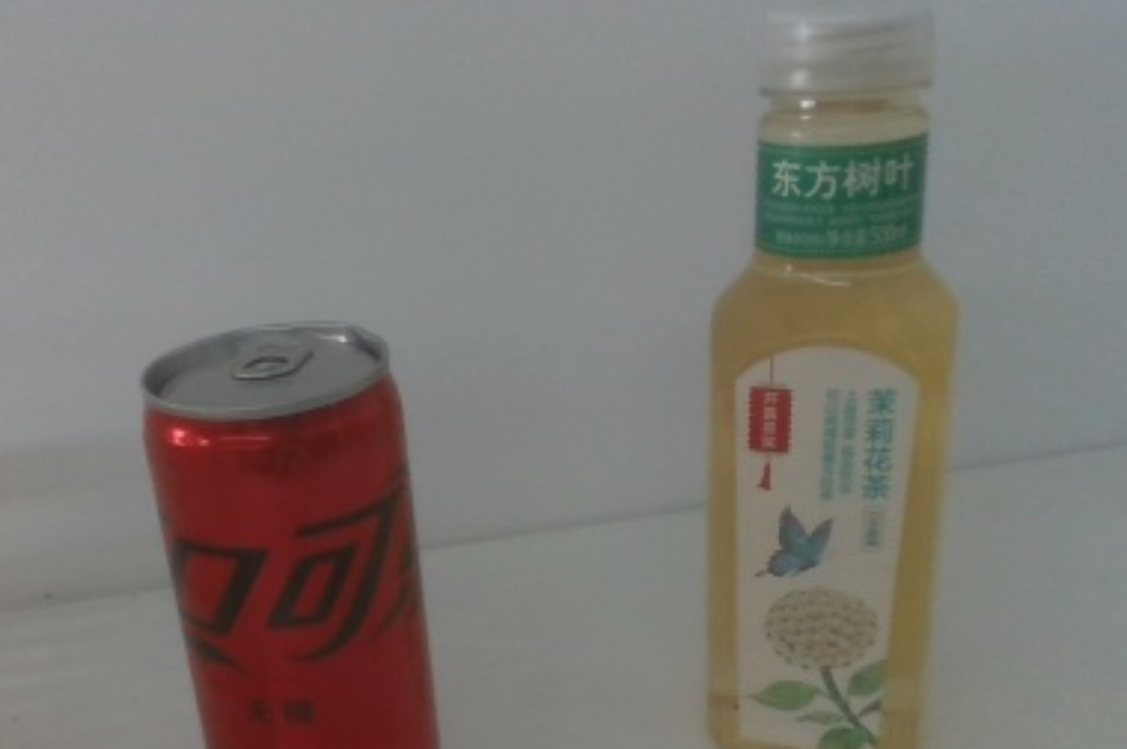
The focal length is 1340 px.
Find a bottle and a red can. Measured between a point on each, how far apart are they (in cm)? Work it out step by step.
Bottle: pixel (840, 316), depth ≈ 32.5 cm
Red can: pixel (278, 426), depth ≈ 25.8 cm
Gap in the image plane ≈ 13.2 cm
Depth gap = 32.5 − 25.8 = 6.7 cm
Total distance = √(gap in the image plane² + depth gap²) = √(13.2² + 6.7²) = 14.8 cm
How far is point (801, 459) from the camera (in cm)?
34.1
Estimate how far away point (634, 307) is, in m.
0.53
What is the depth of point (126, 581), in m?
0.54
